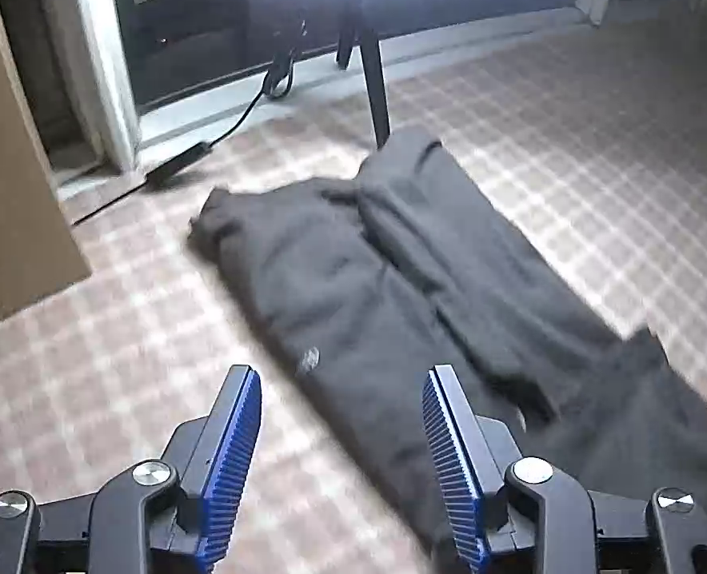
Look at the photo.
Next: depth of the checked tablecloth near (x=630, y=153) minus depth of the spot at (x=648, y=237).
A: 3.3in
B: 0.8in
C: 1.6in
A

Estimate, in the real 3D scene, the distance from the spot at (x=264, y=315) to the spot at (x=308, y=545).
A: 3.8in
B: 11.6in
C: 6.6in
C

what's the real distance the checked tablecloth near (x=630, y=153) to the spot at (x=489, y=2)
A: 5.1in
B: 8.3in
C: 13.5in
C

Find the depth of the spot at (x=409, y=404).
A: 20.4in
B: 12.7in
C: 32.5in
B

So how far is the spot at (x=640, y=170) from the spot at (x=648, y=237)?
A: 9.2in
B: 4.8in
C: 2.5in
B

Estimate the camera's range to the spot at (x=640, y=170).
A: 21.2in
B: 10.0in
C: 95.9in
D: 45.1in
A

